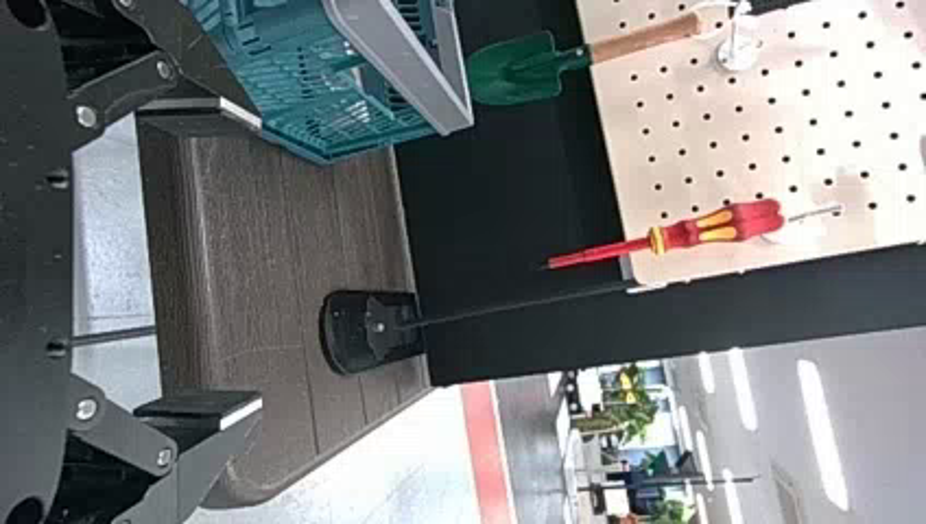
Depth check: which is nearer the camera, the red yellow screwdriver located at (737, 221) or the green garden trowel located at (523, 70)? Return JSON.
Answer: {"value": "red yellow screwdriver"}
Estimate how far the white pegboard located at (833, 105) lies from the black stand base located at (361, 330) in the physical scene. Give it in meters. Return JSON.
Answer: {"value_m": 0.491}
